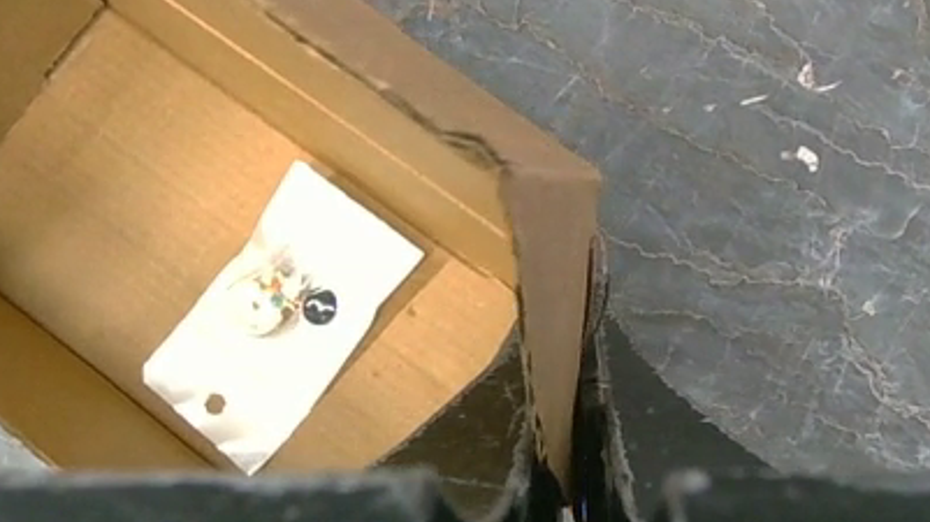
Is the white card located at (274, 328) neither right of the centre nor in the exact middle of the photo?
yes
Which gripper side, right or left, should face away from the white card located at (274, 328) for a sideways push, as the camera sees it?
right
